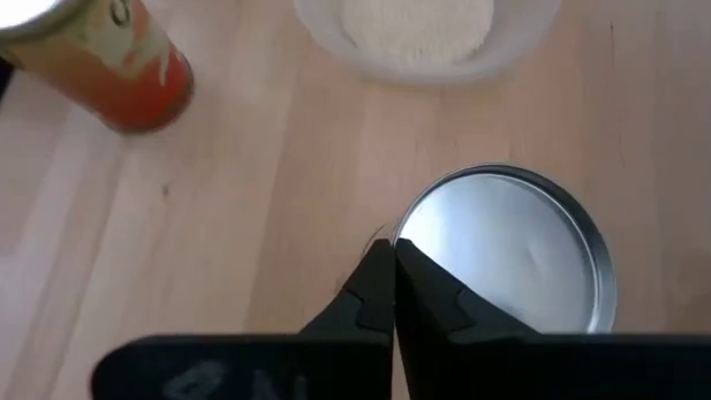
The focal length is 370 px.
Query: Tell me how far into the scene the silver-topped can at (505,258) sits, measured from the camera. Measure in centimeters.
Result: about 13.8 cm
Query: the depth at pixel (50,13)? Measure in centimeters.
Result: about 14.5 cm
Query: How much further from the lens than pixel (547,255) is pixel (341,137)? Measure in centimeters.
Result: about 9.7 cm
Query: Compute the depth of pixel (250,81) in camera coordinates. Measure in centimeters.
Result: about 24.5 cm
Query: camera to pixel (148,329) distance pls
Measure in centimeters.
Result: about 20.7 cm
